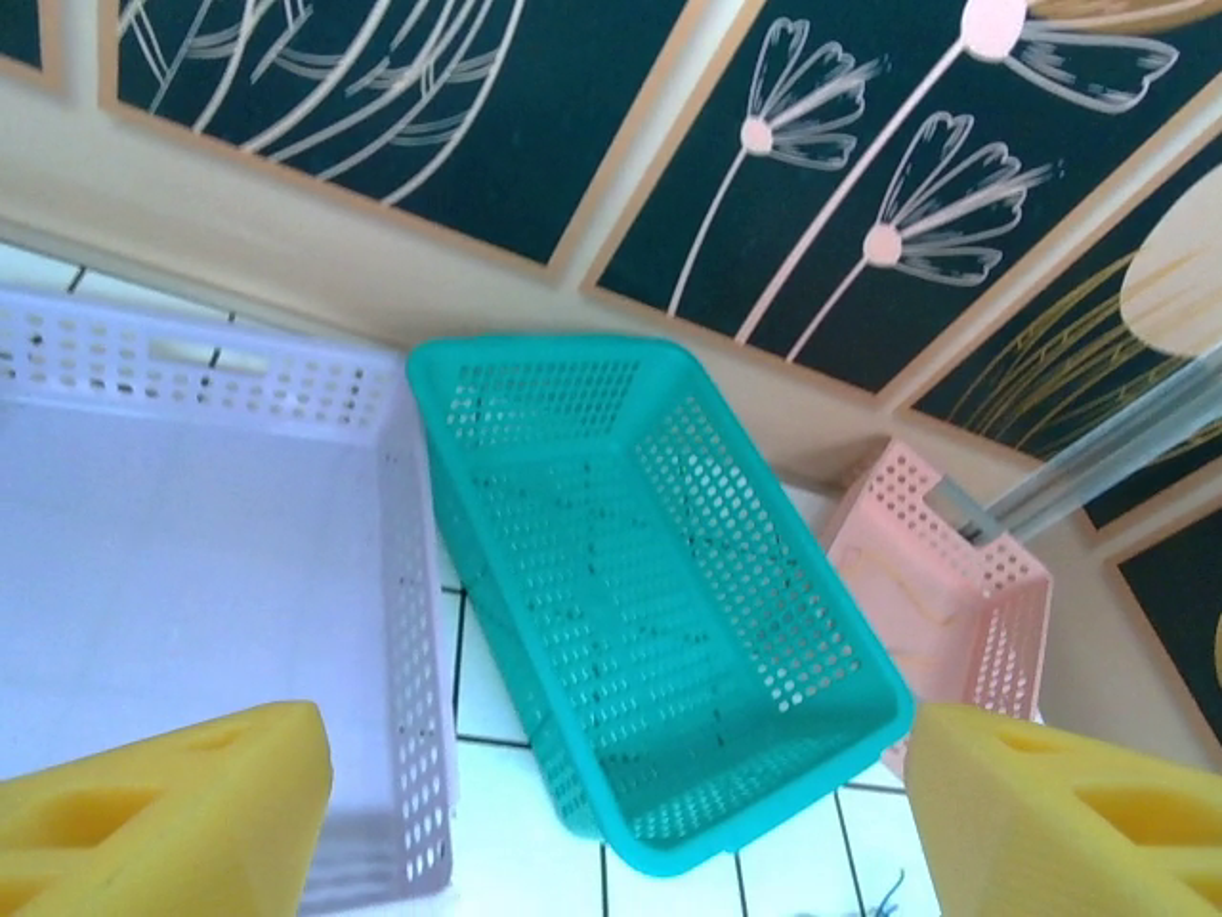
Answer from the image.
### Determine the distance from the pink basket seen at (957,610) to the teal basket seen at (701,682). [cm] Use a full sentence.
The distance from the pink basket seen at (957,610) to the teal basket seen at (701,682) is 35.3 cm.

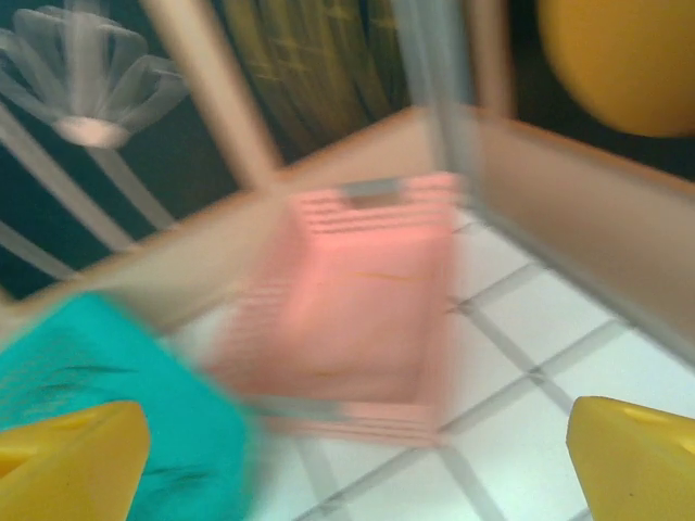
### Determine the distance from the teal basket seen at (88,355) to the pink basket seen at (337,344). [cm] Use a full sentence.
The distance from the teal basket seen at (88,355) to the pink basket seen at (337,344) is 30.0 cm.

